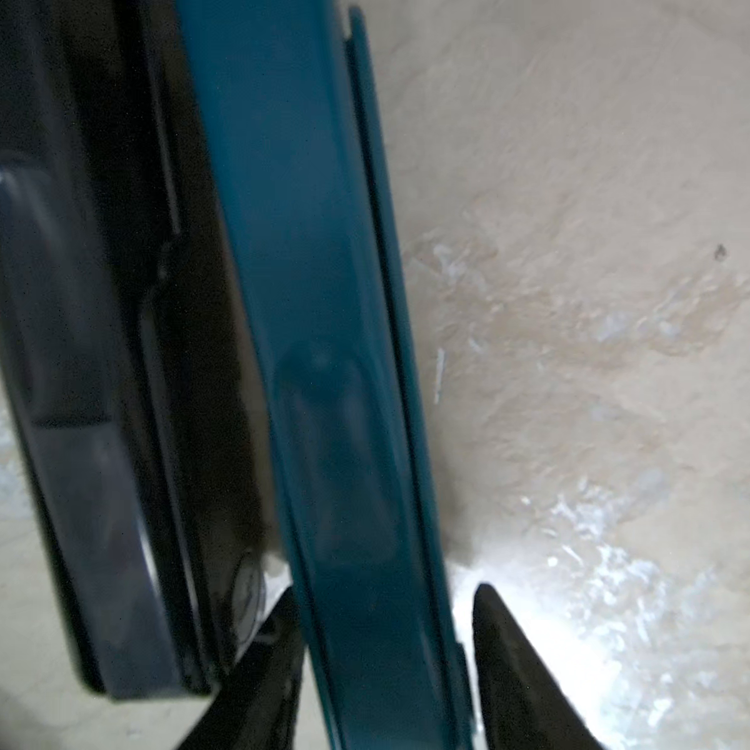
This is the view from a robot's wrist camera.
wrist cam: the black plier located at (90, 389) above or below the jaws' center line, how far
[a] 5.6 cm up [b] 5.6 cm down
Answer: a
How much left-right adjustment before the fingers are lined up with the black plier located at (90, 389)?
[a] 4.7 cm to the left [b] 4.7 cm to the right
Answer: a
